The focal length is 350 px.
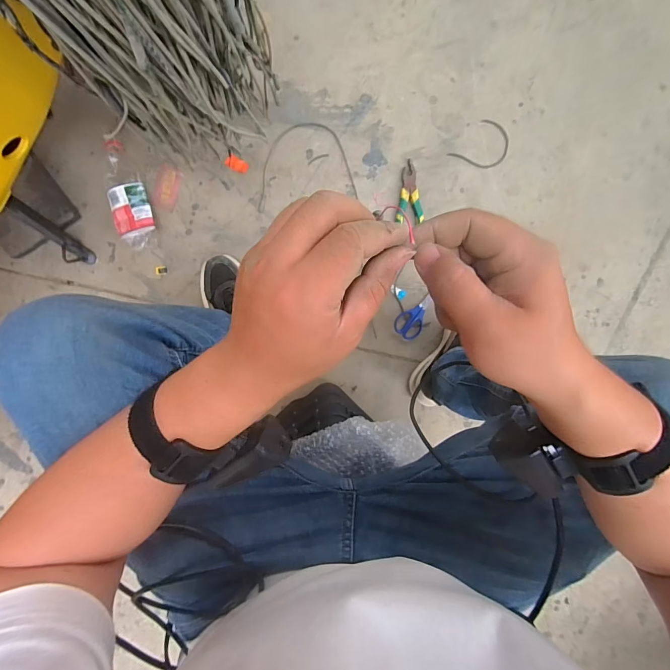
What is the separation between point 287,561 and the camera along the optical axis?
33.3 cm

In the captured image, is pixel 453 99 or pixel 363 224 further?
pixel 453 99

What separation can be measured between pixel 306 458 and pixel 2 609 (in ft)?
1.168

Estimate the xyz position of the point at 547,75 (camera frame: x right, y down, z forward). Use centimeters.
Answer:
(45.5, -55.6, 74.3)

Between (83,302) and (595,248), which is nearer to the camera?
(83,302)

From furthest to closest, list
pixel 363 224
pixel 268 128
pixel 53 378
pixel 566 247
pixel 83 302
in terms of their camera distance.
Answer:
pixel 566 247 → pixel 268 128 → pixel 83 302 → pixel 53 378 → pixel 363 224

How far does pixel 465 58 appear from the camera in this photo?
72.0 centimetres

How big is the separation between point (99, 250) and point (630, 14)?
122.1cm

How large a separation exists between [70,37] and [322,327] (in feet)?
1.077

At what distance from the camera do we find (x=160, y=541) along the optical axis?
0.309 meters

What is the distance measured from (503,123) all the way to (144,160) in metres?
0.758

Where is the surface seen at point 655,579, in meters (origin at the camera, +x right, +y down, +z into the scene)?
(0.241, 0.184, 0.260)

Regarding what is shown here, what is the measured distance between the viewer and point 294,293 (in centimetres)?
16.1

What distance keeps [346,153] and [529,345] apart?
2.207ft

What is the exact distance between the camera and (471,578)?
336 mm

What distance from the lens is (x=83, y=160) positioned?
0.698m

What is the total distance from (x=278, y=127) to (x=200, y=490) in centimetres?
68.7

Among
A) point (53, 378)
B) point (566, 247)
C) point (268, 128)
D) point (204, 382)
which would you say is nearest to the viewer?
point (204, 382)

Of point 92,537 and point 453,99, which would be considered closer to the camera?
point 92,537

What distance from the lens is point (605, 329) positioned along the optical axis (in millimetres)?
805

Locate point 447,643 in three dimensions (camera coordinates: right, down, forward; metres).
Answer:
(0.067, 0.183, 0.205)

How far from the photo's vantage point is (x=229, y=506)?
1.122 feet

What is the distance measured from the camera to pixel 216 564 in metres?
0.322
